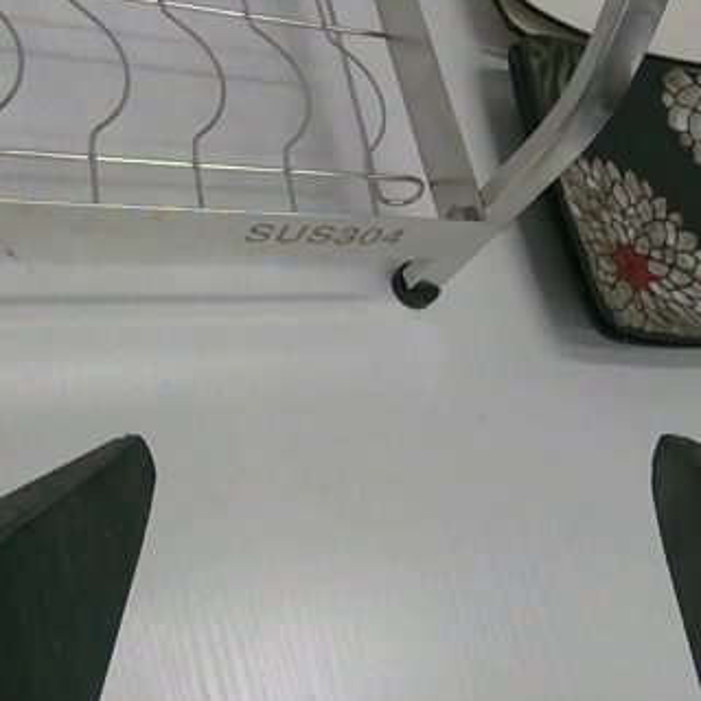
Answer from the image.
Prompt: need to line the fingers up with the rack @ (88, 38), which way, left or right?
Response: left

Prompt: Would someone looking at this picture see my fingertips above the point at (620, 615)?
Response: yes

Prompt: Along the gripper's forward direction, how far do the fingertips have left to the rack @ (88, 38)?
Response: 27.0cm

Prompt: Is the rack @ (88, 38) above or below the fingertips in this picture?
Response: above

